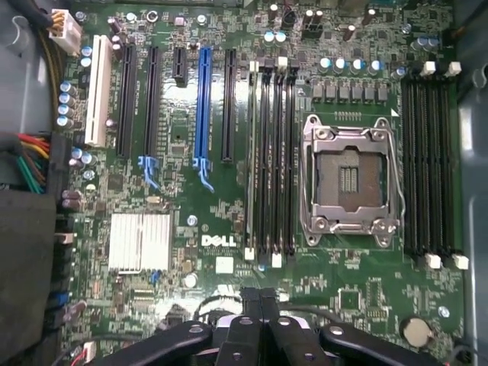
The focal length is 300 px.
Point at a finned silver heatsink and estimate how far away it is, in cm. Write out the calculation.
Position in the image: (139, 244)
Edges: (109, 243), (170, 244)
Span in pixels = √((170 - 109)² + (244 - 243)²) = 61 px
Actual span ≈ 4.5 cm
Depth = focal length · actual span / span in pixels = 300 · 4.5 / 61 = 22.1 cm
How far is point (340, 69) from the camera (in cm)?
24.1
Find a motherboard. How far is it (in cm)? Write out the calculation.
Position in the image: (264, 144)
Edges: (69, 179), (459, 179)
Span in pixels = 459 - 69 = 390 px
Actual span ≈ 30.9 cm
Depth = focal length · actual span / span in pixels = 300 · 30.9 / 390 = 23.8 cm
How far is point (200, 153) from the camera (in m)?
0.232
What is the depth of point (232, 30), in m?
0.248
